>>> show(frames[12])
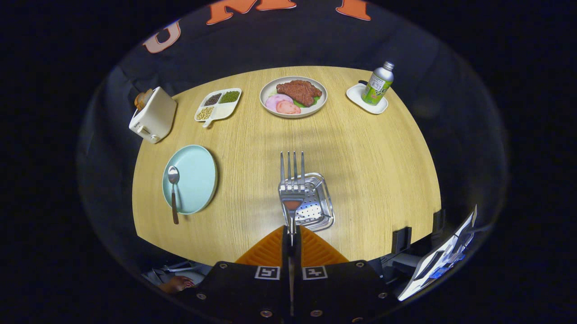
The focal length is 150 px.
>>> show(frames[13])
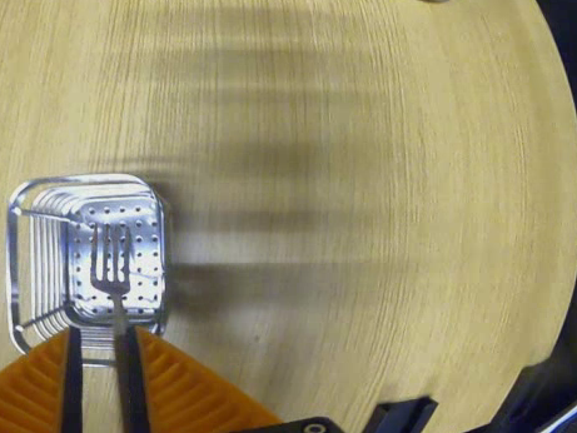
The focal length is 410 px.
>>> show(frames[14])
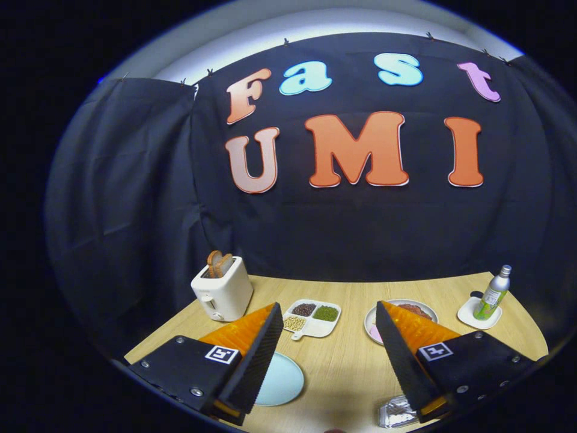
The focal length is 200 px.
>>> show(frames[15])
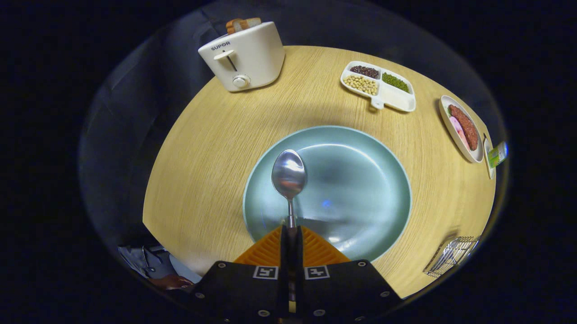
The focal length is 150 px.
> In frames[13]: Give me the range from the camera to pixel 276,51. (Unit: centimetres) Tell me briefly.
About 29.4 centimeters from the camera.
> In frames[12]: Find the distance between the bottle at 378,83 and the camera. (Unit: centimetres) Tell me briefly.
29.0 centimeters or so.
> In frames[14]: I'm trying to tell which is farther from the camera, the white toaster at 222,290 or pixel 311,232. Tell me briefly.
Pixel 311,232, by depth.
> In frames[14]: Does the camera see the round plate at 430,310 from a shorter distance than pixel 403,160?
yep
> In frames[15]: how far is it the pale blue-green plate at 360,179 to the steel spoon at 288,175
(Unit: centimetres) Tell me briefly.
Just about 9.0 centimeters.
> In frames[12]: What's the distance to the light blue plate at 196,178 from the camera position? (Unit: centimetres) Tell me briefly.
Roughly 32.8 centimeters.
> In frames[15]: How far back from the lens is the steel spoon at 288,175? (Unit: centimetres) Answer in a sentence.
The steel spoon at 288,175 sits about 16.6 centimeters away.
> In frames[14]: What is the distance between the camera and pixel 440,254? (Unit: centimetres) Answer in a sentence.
It's 57.8 centimeters away.
